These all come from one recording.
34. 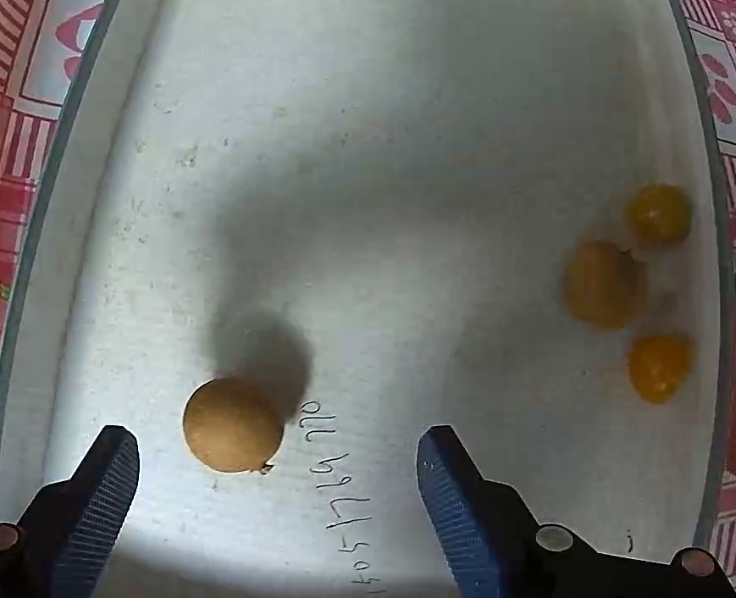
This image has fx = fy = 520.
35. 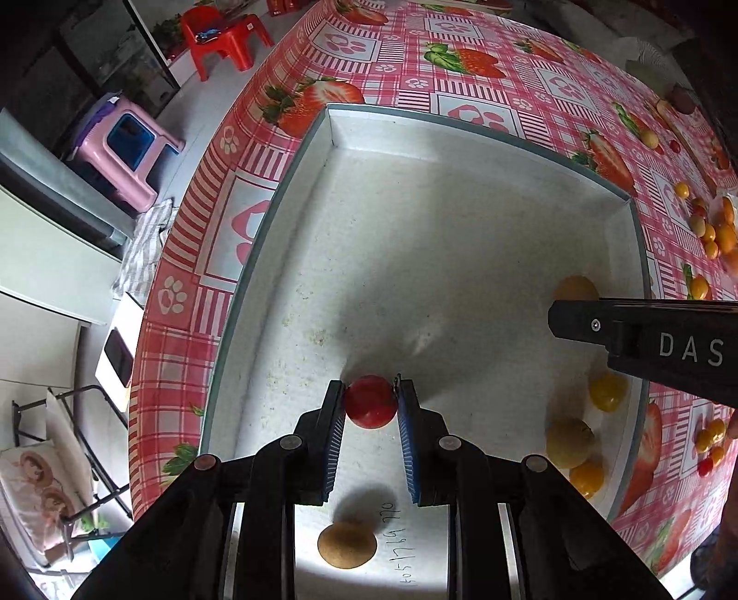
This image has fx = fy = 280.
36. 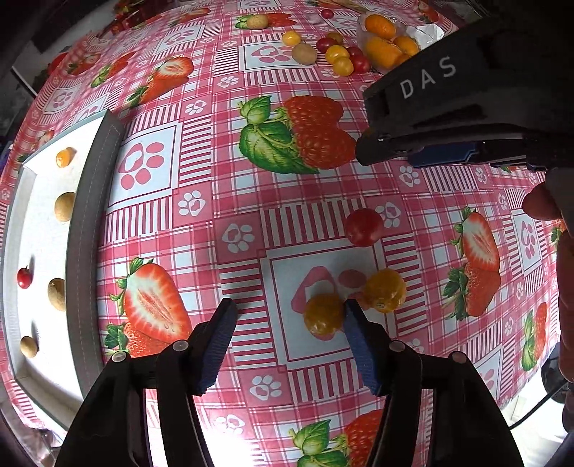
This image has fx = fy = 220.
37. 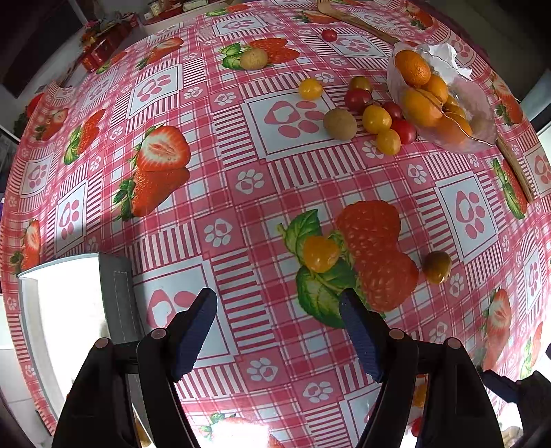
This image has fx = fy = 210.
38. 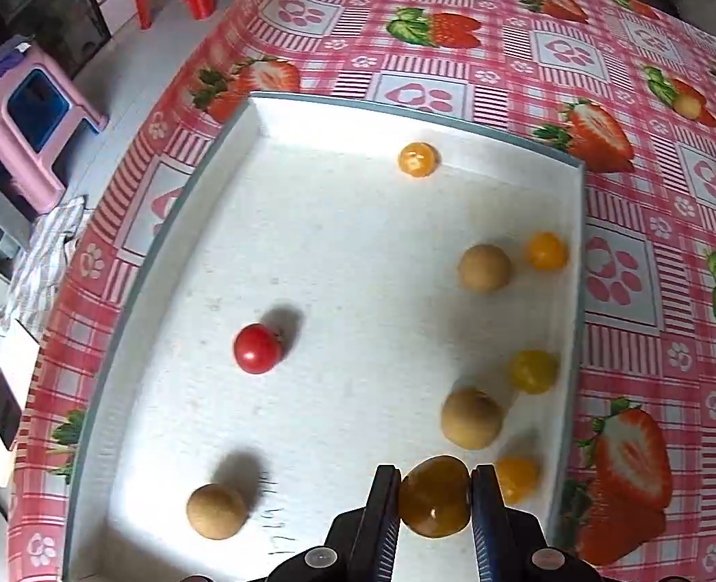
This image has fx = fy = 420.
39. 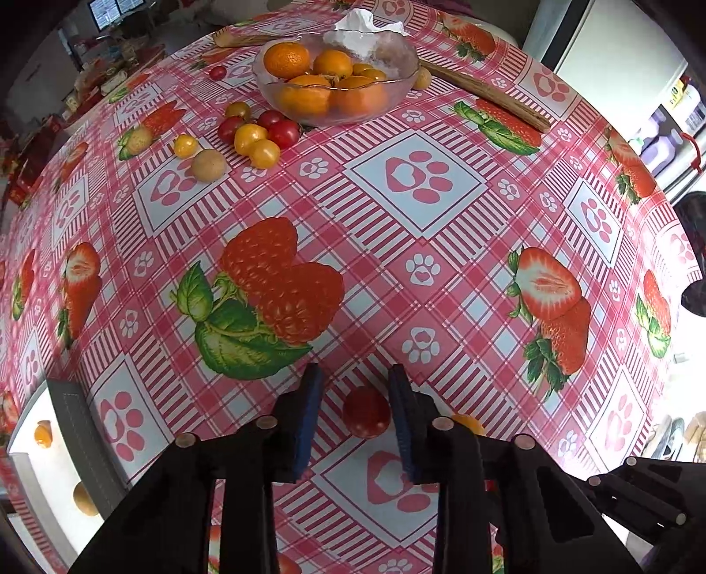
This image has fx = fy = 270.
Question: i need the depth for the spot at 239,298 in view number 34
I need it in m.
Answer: ~0.155 m.

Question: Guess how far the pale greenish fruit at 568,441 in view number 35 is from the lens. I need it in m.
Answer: ~0.101 m.

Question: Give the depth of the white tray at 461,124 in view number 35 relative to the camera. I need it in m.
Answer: ~0.129 m.

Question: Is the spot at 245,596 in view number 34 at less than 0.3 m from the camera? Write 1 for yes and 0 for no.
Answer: 1

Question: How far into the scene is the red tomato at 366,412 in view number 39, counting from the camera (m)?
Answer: ~0.114 m.

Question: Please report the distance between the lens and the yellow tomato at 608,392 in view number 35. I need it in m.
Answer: ~0.111 m.

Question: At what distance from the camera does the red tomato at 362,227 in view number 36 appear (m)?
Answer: ~0.118 m.

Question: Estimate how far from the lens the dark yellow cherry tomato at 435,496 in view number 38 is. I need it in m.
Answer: ~0.097 m.

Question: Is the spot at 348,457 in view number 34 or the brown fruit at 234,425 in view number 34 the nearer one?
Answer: The brown fruit at 234,425 in view number 34.

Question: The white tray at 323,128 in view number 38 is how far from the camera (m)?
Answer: ~0.258 m.

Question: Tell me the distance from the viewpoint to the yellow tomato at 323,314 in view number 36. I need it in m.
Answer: ~0.111 m.

